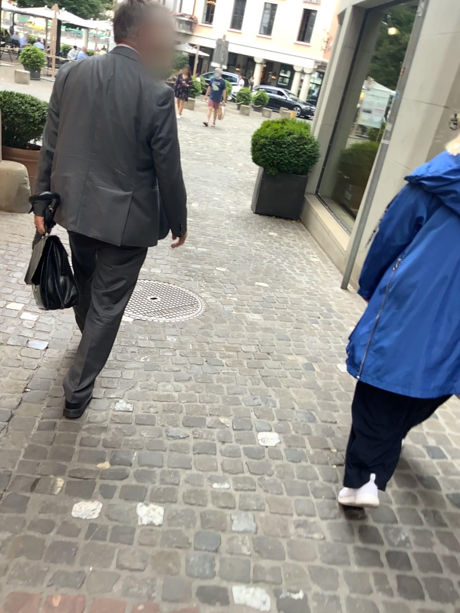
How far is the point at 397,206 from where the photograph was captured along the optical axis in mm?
1754

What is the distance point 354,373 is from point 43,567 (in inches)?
45.9

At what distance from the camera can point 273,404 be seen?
2496 millimetres

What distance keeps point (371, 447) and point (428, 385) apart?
33cm

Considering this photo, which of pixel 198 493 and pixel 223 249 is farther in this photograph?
pixel 223 249

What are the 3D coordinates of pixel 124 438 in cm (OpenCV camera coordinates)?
(-43, 57, 210)

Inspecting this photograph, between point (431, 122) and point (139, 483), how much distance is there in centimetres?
306

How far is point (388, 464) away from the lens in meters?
1.81

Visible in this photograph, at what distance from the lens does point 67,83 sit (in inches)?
73.9

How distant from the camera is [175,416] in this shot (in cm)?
230

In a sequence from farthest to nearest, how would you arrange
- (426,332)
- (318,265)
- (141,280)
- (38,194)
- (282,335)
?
(318,265) > (141,280) > (282,335) > (38,194) > (426,332)

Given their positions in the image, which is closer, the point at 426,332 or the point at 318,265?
the point at 426,332

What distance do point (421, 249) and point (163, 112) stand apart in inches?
41.7

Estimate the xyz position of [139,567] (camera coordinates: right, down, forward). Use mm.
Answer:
(-274, 814, 1545)

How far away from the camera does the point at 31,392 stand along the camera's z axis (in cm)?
228

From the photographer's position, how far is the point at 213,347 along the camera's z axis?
2973 millimetres

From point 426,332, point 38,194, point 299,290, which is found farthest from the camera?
point 299,290

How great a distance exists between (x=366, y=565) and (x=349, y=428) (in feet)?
1.47

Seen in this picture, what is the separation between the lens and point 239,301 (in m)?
3.70

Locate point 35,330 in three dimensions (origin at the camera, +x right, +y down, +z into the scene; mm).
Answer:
(-1060, 168, 2787)

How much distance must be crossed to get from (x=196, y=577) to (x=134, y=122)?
5.09 ft

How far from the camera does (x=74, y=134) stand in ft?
6.21

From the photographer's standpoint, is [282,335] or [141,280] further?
[141,280]
